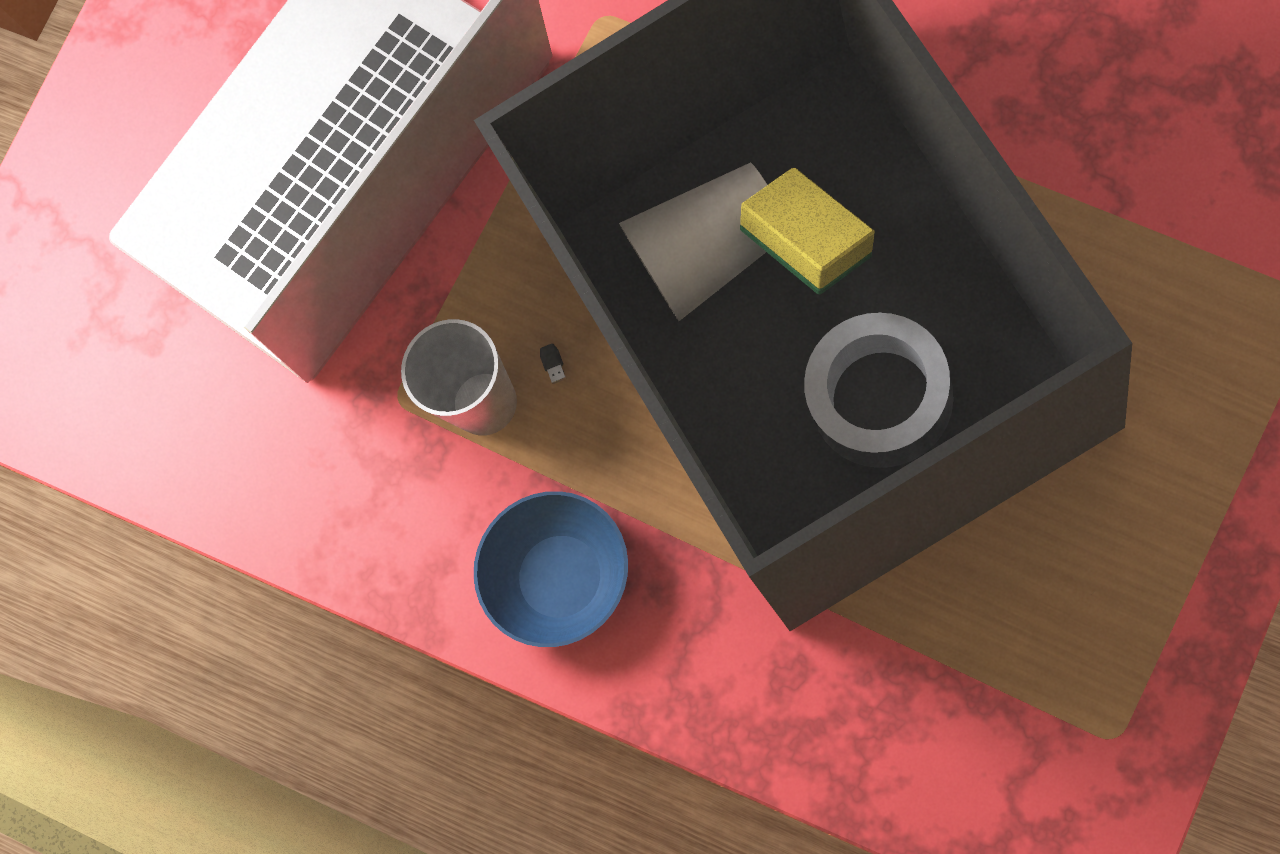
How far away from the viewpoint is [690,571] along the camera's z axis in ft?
5.511

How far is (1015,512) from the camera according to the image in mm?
1641

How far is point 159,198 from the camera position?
6.044 feet

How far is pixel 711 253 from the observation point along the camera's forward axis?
5.446 ft

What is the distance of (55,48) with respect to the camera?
284.6 centimetres

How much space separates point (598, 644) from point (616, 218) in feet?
1.156

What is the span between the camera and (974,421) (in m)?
1.663

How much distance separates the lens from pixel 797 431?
5.538ft

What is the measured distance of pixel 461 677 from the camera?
251.5cm

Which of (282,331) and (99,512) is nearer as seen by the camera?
(282,331)

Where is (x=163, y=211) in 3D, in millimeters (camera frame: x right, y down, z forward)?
(-408, -185, 1838)

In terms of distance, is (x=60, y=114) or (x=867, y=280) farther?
(x=60, y=114)

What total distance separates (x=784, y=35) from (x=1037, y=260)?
0.300m

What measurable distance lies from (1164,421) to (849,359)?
245 millimetres

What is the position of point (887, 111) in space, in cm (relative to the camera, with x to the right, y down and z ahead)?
(20.1, -25.6, 174.3)

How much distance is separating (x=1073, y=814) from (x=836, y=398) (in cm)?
36.6

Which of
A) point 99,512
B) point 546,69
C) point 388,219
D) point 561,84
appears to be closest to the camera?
point 561,84
